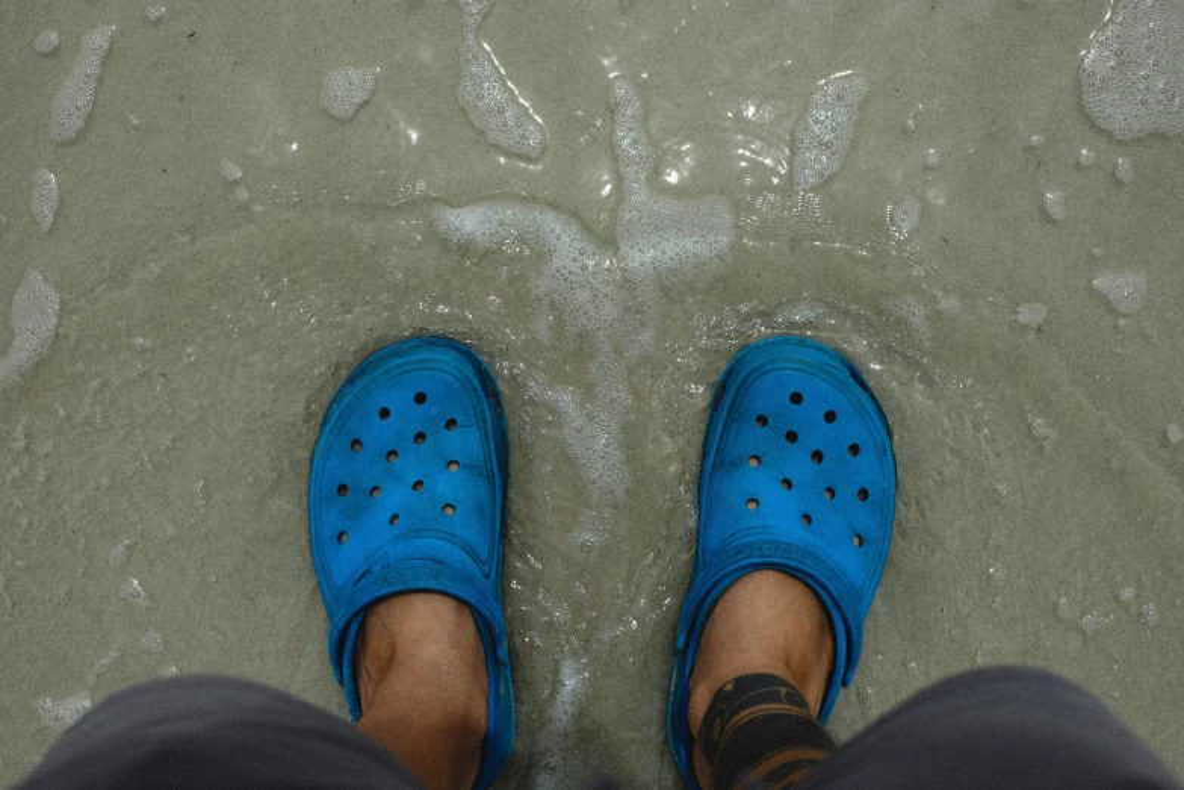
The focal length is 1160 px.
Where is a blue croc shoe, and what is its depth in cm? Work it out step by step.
Position in the image: (788, 498)
Edges: (697, 786), (821, 347)
Apparent size = √((821 − 697)² + (786 − 347)²) = 456 px
Real size ≈ 26.0 cm
Distance = focal length × real size / apparent size = 1160 × 26.0 / 456 = 66.1 cm
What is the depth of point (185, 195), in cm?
66.2
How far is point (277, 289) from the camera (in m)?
0.661
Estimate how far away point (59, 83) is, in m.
0.666
